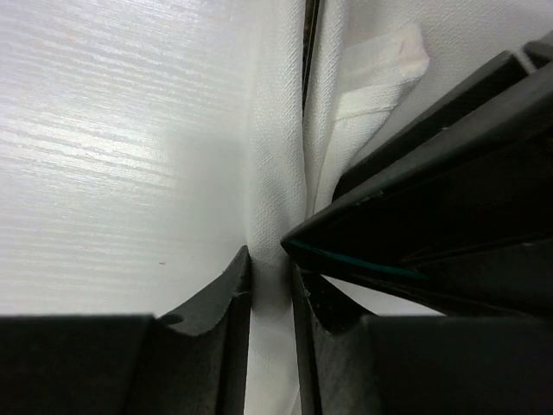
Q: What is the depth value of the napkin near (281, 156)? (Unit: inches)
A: The napkin near (281, 156) sits about 4.9 in away.
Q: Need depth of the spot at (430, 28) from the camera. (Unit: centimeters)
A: I'd say 13.1 cm.
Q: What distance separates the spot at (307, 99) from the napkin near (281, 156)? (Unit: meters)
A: Roughly 0.024 m.
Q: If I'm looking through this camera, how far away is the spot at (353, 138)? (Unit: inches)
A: 5.2 in, roughly.
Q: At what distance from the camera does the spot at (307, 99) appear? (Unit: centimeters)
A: Estimated at 12.7 cm.
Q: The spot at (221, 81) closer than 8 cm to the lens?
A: no
